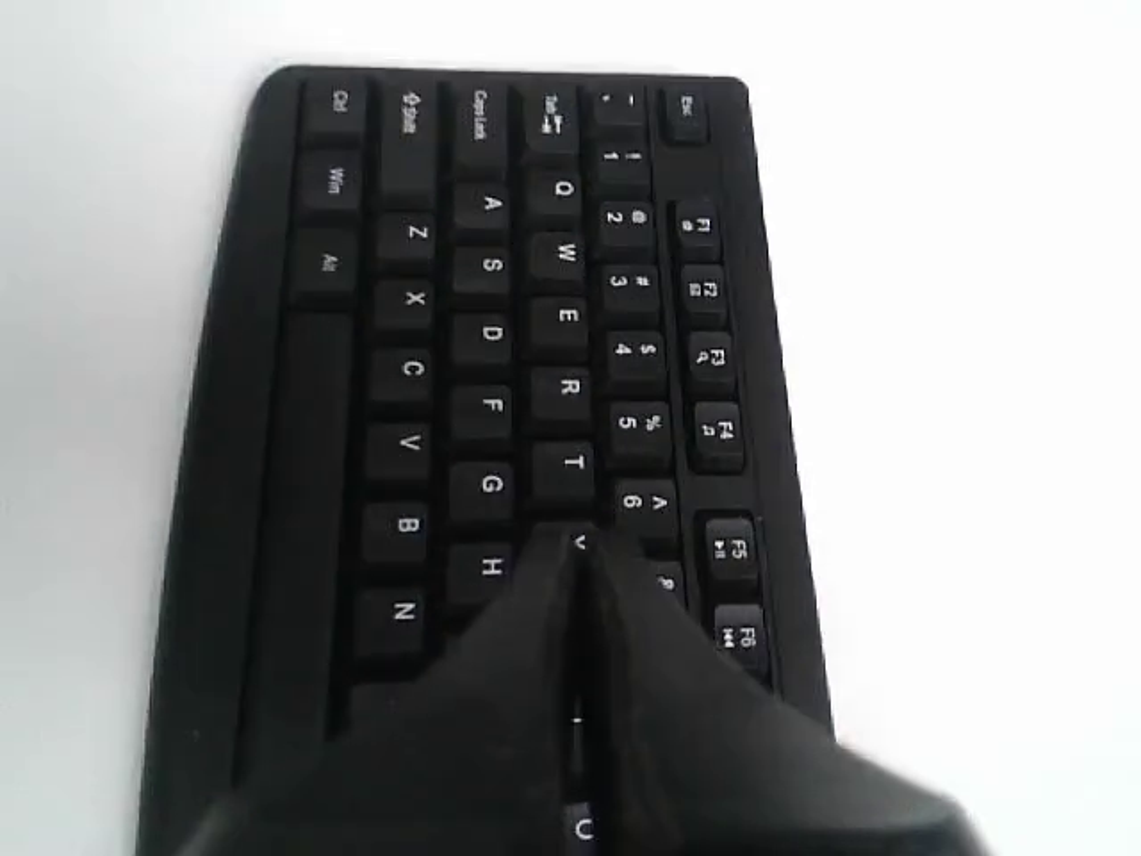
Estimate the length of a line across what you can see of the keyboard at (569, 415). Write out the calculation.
Actual size ≈ 14.5 cm
Opposite edges: (180, 468), (783, 387)
Size in pixels = √((783 − 180)² + (468 − 387)²) = 608 px
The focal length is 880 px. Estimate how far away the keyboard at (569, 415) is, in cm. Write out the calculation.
Distance from the camera = focal length × actual size / size in pixels = 880 × 14.5 / 608 = 21.0 cm
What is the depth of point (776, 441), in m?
0.213
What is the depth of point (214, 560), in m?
0.193
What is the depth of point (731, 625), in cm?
19.2
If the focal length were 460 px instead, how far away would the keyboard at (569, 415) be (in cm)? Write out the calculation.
Distance from the camera = focal length × actual size / size in pixels = 460 × 14.5 / 608 = 11.0 cm
